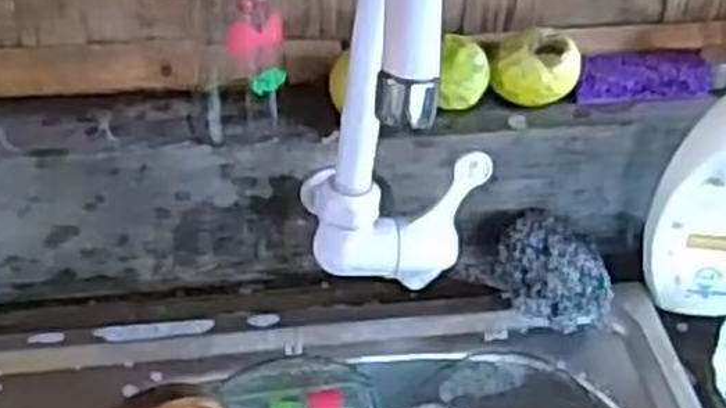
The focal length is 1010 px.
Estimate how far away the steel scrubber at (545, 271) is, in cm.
70.6
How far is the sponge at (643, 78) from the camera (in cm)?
70.2
